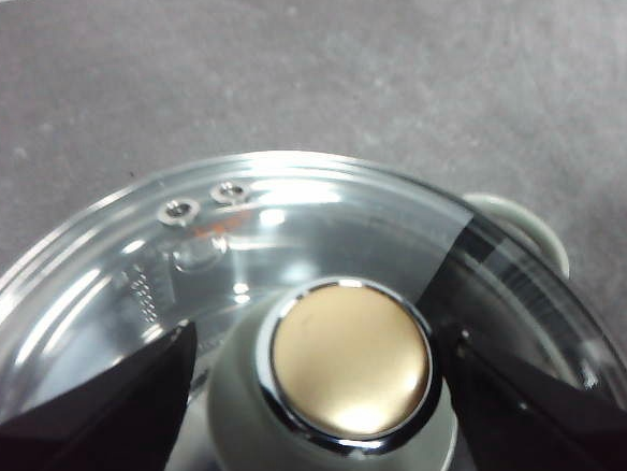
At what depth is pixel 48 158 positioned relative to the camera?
0.391 metres

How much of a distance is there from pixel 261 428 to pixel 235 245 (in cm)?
11.0

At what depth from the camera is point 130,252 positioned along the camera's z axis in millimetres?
200

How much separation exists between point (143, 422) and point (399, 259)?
15.6cm

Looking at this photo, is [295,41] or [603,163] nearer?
[603,163]

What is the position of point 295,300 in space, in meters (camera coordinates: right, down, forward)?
(-0.005, 0.017, 0.127)

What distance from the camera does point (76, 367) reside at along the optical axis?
0.192 m

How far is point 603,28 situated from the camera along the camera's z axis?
0.613m

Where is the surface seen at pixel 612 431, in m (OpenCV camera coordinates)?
(0.045, 0.029, 0.073)

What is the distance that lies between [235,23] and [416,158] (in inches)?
9.99

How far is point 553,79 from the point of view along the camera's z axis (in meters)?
0.534

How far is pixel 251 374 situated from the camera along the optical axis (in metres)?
0.135

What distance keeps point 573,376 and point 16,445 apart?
195mm

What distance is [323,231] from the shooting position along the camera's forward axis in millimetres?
232

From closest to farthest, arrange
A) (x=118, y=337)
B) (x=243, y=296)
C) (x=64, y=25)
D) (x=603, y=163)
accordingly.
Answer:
(x=118, y=337), (x=243, y=296), (x=603, y=163), (x=64, y=25)

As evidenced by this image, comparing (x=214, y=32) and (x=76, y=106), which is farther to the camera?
(x=214, y=32)

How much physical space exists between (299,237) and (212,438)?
115 millimetres

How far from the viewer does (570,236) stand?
40.5cm

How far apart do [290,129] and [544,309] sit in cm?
29.2

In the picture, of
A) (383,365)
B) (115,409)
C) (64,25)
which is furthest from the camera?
(64,25)

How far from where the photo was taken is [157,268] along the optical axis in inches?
8.26

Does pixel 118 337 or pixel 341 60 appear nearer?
pixel 118 337

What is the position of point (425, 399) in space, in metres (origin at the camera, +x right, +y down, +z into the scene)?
(0.026, 0.038, 0.114)
